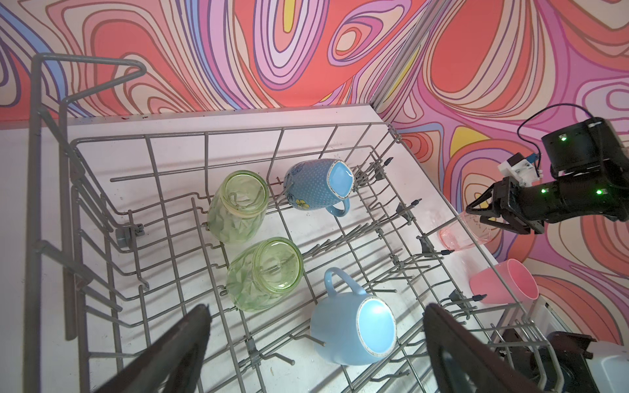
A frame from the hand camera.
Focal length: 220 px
(1) In the wrist camera's frame, what's the left/right, up/down and forward/back translation from the plain light-blue mug at 352,321 to the patterned blue mug at 317,180? I need it in mm.
Solution: 39 to the left, 154 up and 64 forward
(2) is the rack at 129,247 close enough for the fingertips if they can only reach 190mm?
Solution: No.
